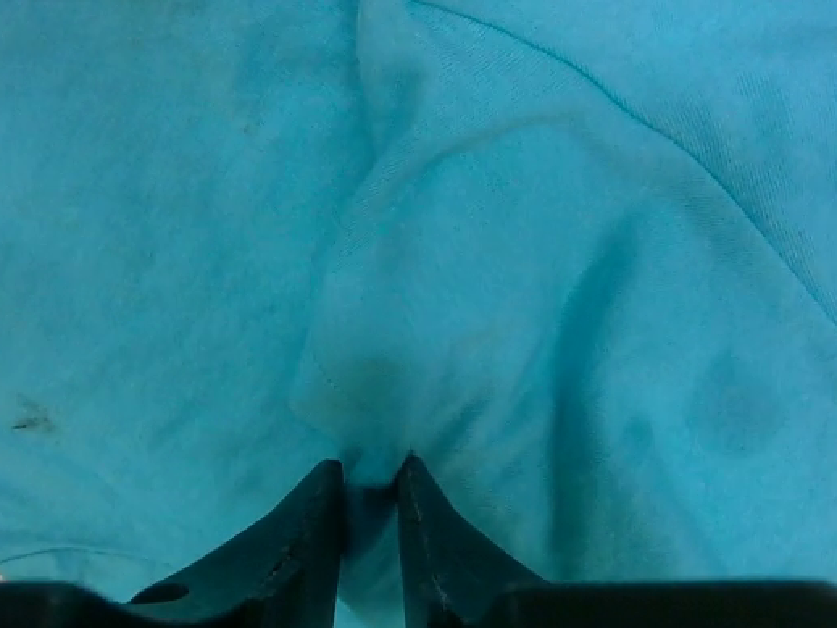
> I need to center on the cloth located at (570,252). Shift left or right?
right
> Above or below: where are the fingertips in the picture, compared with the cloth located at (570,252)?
below
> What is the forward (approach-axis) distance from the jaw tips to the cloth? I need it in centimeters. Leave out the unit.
2.9
